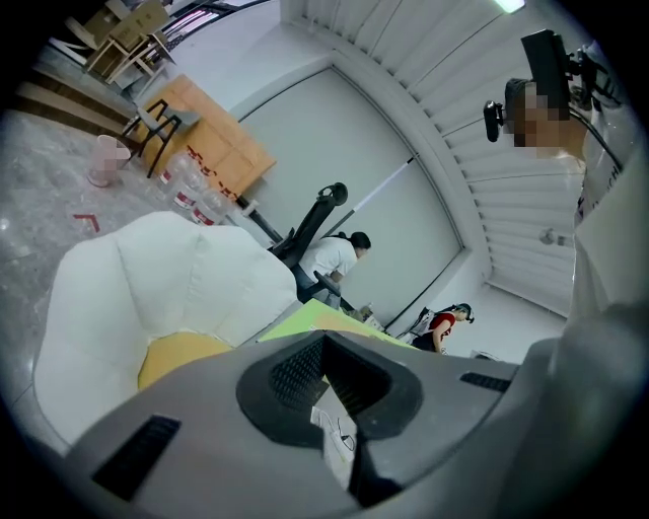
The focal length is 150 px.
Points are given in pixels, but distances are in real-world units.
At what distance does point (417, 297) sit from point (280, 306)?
2.154m

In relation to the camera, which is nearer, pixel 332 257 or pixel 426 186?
pixel 332 257

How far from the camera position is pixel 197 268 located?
0.345 meters

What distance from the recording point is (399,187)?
1.604 metres

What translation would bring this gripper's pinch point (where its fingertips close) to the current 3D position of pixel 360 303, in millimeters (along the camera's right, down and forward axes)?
(450, 508, 1737)

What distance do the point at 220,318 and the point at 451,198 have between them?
254.2 cm

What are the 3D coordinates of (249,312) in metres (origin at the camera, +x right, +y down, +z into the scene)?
(-0.242, 0.176, 0.457)

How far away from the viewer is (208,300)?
370 mm

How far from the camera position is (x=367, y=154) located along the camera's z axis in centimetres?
147.3

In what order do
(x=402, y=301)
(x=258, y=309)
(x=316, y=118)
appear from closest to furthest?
(x=258, y=309)
(x=316, y=118)
(x=402, y=301)

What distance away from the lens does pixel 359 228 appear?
5.372 ft

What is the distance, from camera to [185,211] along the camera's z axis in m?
0.874

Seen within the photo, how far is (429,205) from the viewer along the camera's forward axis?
1.715 meters

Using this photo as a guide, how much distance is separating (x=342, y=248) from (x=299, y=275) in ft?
1.229

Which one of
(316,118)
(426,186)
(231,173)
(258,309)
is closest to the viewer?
(258,309)

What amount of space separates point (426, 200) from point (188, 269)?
2.308 meters

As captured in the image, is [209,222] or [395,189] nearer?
[209,222]

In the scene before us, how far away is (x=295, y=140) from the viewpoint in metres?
1.336

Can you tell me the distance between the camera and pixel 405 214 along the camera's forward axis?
1.687m

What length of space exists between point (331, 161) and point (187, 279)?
5.278ft

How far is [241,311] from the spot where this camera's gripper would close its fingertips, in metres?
0.448

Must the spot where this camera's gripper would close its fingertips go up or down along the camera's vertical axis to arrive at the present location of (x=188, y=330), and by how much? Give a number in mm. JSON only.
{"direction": "down", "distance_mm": 166}

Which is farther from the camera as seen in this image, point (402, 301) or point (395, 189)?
point (402, 301)

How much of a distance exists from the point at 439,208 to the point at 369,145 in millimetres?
1255

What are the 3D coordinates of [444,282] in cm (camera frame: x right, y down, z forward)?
(174.1, 33.8, 186.1)

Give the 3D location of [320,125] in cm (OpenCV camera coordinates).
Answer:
(-3.2, -143.9, 133.1)

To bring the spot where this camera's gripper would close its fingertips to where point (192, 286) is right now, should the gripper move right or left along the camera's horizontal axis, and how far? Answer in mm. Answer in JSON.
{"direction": "left", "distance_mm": 368}
